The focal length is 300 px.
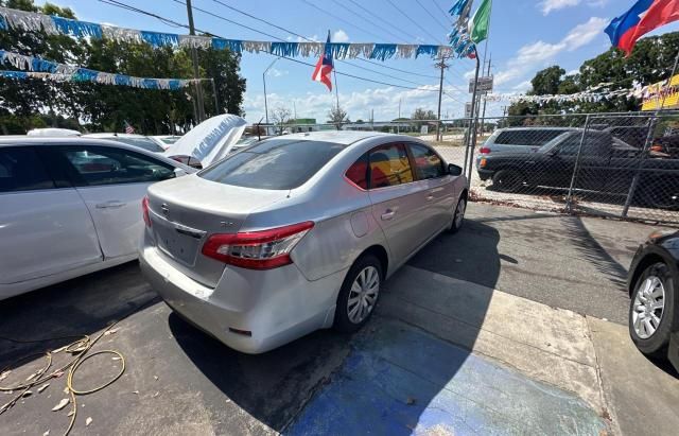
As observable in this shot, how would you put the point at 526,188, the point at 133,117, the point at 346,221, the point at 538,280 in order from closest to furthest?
the point at 346,221 < the point at 538,280 < the point at 526,188 < the point at 133,117

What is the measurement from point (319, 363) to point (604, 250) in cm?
456

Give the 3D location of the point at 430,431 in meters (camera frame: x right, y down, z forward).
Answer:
(0.52, 1.23, 1.72)

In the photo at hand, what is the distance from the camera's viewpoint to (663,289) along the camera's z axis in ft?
7.30

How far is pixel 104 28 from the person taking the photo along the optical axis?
5684 millimetres

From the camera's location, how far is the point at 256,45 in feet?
22.1

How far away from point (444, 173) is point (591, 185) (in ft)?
17.1

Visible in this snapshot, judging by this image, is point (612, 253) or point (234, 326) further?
point (612, 253)

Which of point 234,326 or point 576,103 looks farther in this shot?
point 576,103

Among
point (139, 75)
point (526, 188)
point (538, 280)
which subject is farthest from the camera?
point (139, 75)

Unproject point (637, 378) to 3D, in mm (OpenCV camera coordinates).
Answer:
(2105, 1133, 2107)

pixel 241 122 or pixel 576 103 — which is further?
pixel 576 103

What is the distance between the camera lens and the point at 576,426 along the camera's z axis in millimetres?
1753

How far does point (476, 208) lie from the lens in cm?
661

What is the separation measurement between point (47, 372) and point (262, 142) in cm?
253

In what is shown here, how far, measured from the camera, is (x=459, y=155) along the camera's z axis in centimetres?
1719

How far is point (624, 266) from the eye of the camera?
3832 millimetres

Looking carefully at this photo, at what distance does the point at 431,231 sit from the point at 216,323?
9.00 ft

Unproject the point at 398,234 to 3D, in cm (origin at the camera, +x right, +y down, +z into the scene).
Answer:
(57, 16, 286)

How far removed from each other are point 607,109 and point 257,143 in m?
43.8

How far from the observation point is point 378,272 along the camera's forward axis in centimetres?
267

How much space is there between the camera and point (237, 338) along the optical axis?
5.90 ft

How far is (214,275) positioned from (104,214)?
2.11 m
